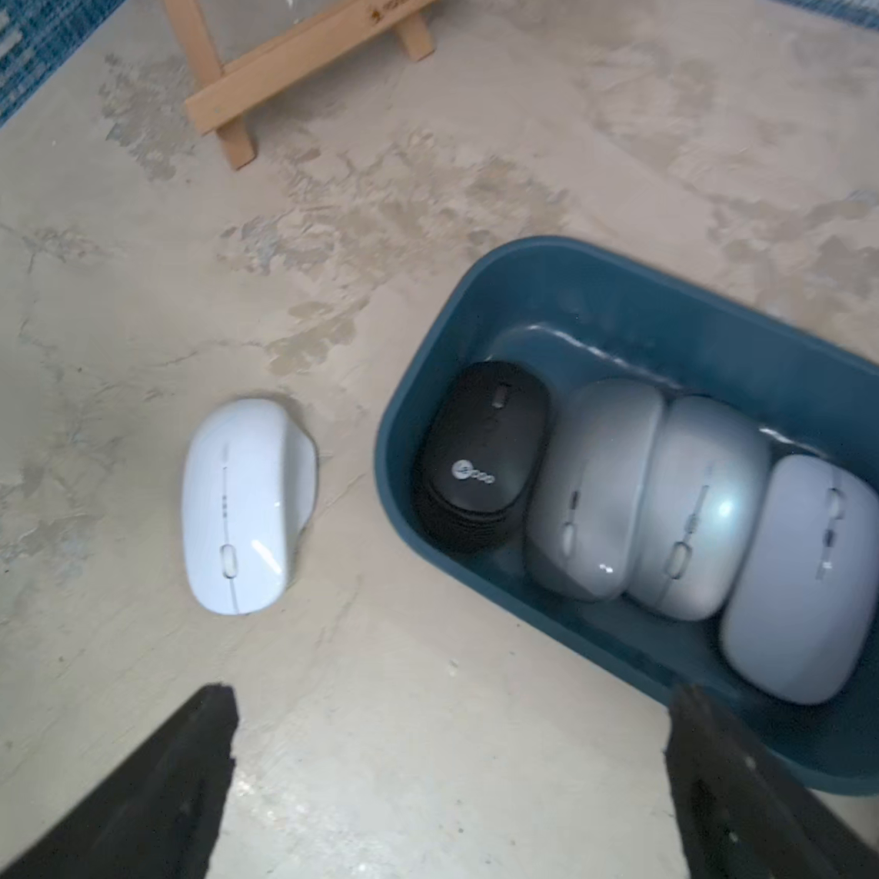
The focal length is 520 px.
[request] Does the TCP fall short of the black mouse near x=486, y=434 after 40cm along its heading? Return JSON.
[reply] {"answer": false}
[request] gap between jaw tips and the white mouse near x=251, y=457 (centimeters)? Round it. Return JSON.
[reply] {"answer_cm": 21}
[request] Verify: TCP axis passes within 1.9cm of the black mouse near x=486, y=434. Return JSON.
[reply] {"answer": false}
